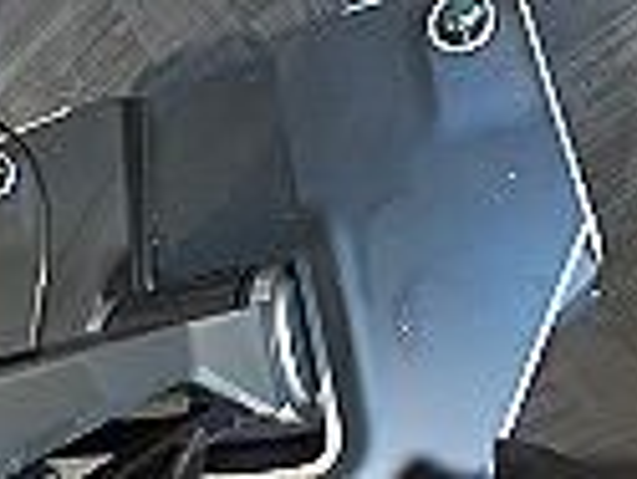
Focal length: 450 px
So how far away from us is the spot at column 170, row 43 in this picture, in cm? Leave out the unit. 76.2
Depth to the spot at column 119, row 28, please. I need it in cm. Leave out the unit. 78.0
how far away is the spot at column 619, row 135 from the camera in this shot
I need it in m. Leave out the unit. 0.668
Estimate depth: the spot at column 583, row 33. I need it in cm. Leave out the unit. 66.9
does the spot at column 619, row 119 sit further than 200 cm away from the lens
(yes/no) No
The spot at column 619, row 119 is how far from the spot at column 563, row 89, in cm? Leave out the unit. 8.6
